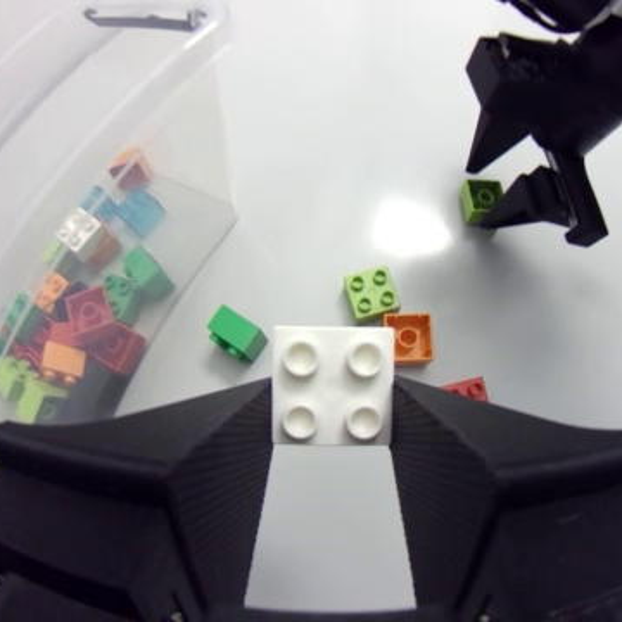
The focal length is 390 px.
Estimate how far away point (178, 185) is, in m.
0.21
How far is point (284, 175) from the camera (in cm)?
32.7
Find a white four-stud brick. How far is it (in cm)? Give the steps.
Pixel: (334, 375)
Endpoints: (331, 445), (333, 327)
Span in pixels = √((333 − 331)² + (445 − 327)²) = 118 px
Real span ≈ 3.2 cm
Distance from the camera = focal length × real span / span in pixels = 390 × 3.2 / 118 = 10.6 cm
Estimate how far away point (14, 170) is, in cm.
22.1
